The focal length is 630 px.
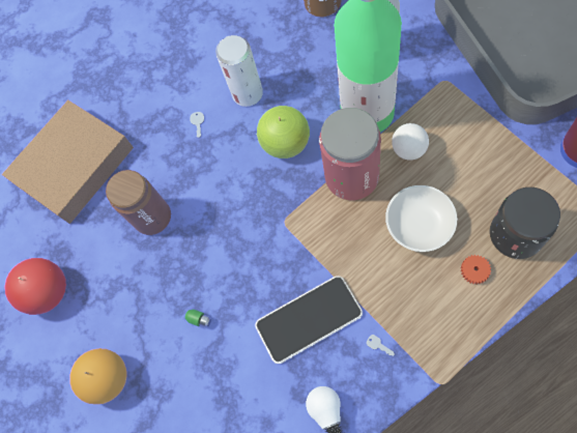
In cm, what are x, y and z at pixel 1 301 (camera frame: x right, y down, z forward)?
(-44.5, 13.3, 99.2)

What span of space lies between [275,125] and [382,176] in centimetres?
18.8

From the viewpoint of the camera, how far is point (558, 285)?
902 mm

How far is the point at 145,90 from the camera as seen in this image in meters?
1.095

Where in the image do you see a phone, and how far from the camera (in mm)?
[308, 319], 918 mm

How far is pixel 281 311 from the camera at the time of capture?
927 mm

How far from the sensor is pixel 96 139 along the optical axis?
3.349 feet

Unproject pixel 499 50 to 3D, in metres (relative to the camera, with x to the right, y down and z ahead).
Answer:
(0.354, -0.279, 1.039)

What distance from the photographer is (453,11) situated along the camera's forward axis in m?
1.010

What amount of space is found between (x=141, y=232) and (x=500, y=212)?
54.0 cm

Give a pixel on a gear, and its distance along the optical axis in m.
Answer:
(471, 272), 0.909 m

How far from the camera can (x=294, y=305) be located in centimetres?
92.8

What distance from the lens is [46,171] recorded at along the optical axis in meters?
1.011

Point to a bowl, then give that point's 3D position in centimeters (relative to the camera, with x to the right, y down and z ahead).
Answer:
(421,218), at (20.2, 0.2, 95.5)

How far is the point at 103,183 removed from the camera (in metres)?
1.040

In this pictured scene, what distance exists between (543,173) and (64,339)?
0.772 meters

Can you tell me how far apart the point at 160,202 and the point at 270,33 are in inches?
14.85
